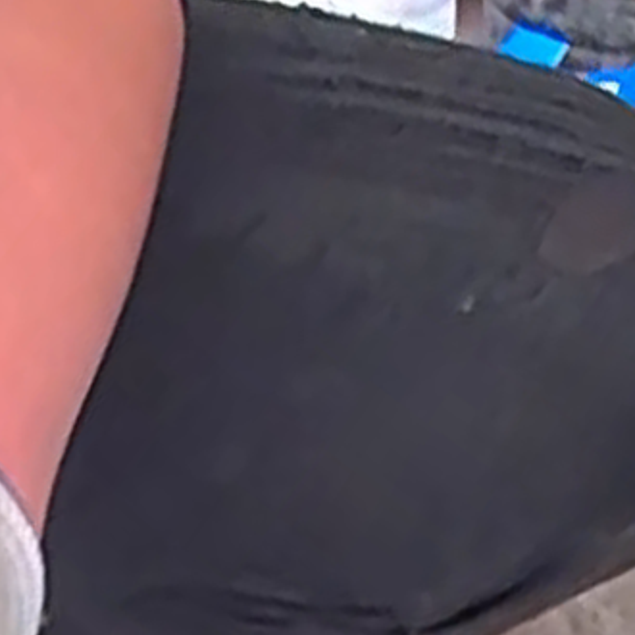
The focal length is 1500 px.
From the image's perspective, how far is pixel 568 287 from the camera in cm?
36.0

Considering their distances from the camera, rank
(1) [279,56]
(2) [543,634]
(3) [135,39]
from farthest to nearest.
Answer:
(2) [543,634], (1) [279,56], (3) [135,39]

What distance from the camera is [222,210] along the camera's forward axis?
359 mm

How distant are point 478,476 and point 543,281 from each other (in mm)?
49

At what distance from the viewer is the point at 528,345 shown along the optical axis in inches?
14.17

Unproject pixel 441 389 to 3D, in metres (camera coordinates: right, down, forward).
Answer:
(0.030, 0.017, 0.358)

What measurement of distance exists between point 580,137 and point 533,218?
0.035 metres

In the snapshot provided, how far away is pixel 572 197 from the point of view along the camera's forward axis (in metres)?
0.374

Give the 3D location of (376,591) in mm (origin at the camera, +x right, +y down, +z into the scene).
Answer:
(15, 67, 374)

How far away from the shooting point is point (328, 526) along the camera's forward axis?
367 millimetres

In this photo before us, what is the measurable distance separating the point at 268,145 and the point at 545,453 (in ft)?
0.333

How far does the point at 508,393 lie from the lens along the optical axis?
360 mm

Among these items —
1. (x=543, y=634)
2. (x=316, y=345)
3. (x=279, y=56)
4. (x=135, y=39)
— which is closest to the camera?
(x=135, y=39)

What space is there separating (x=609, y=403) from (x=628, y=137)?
76 millimetres

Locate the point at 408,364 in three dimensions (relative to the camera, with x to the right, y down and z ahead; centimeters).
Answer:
(2.2, 1.1, 35.8)

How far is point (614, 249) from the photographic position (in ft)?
1.211

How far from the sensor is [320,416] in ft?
1.173

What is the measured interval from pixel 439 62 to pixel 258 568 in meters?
0.143

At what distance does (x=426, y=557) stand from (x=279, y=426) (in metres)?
0.049

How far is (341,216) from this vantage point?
361 millimetres

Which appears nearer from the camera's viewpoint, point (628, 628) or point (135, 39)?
point (135, 39)

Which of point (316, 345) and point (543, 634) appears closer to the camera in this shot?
point (316, 345)

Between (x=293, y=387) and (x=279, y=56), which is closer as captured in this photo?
(x=293, y=387)
